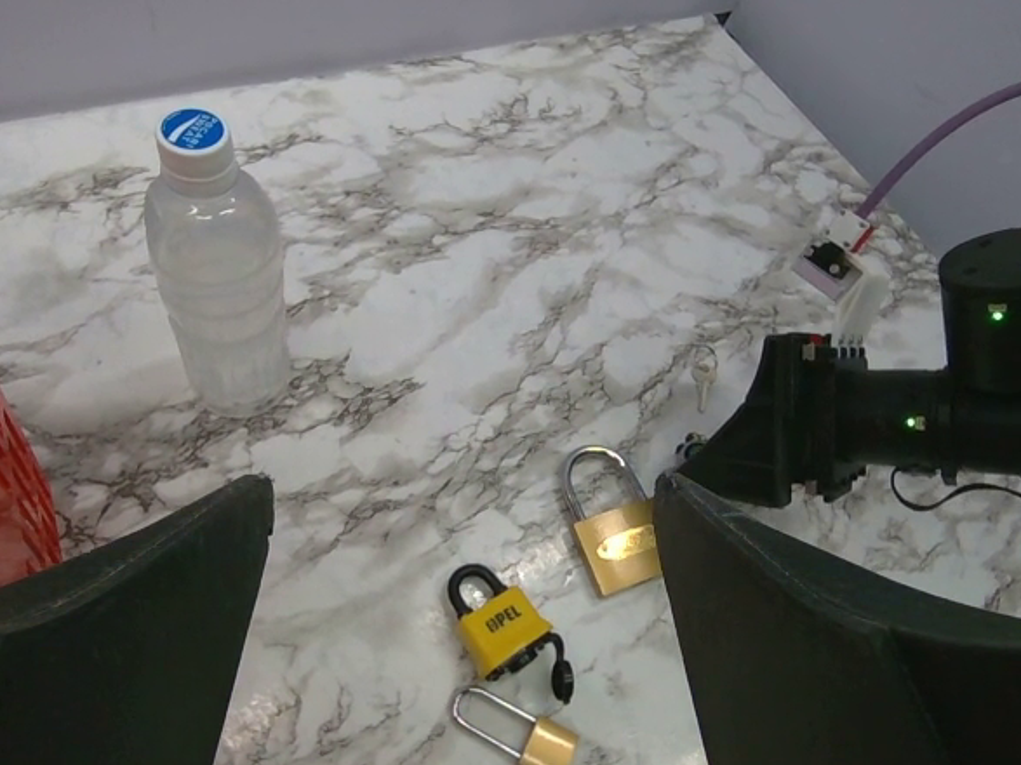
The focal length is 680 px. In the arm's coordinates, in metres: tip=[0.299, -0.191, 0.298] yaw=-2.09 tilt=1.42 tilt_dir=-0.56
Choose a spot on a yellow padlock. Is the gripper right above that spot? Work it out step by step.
Yellow padlock: at (505, 631)
Going straight down, the gripper lands at: (367, 687)
Error right in the image ≈ 0.074 m
Error up in the image ≈ 0.028 m
Image right, in the arm's axes = (cos(yaw), sin(yaw)) = (cos(-2.09), sin(-2.09)) = (-0.496, -0.868)
Image up, in the arm's axes = (-sin(yaw), cos(yaw)) = (0.868, -0.496)
Move = error right × image right + error up × image up = 0.074 × (-0.496, -0.868) + 0.028 × (0.868, -0.496) = (-0.012, -0.078) m
Goal = tip + move = (0.299, -0.191) + (-0.012, -0.078) = (0.287, -0.269) m
Distance to move = √((-0.012)² + (-0.078)²) = 0.079 m
Lined up (within 0.02 m)? 0.079 ≥ 0.02, so no
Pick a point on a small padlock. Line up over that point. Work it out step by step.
Small padlock: at (547, 753)
Going straight down, the gripper lands at: (367, 687)
Error right in the image ≈ 0.101 m
Error up in the image ≈ -0.033 m
Image right, in the arm's axes = (cos(yaw), sin(yaw)) = (cos(-2.09), sin(-2.09)) = (-0.496, -0.868)
Image up, in the arm's axes = (-sin(yaw), cos(yaw)) = (0.868, -0.496)
Move = error right × image right + error up × image up = 0.101 × (-0.496, -0.868) + (-0.033) × (0.868, -0.496) = (-0.079, -0.071) m
Goal = tip + move = (0.299, -0.191) + (-0.079, -0.071) = (0.220, -0.262) m
Distance to move = √((-0.079)² + (-0.071)²) = 0.106 m
Lined up already (within 0.02 m)? 0.106 ≥ 0.02, so no
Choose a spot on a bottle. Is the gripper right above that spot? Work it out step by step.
Bottle: at (211, 221)
Going straight down, the gripper lands at: (367, 687)
Error right in the image ≈ -0.097 m
Error up in the image ≈ 0.169 m
Image right, in the arm's axes = (cos(yaw), sin(yaw)) = (cos(-2.09), sin(-2.09)) = (-0.496, -0.868)
Image up, in the arm's axes = (-sin(yaw), cos(yaw)) = (0.868, -0.496)
Move = error right × image right + error up × image up = -0.097 × (-0.496, -0.868) + 0.169 × (0.868, -0.496) = (0.195, 0.000) m
Goal = tip + move = (0.299, -0.191) + (0.195, 0.000) = (0.494, -0.191) m
Distance to move = √(0.195² + 0.000²) = 0.195 m
Lined up (within 0.02 m)? 0.195 ≥ 0.02, so no
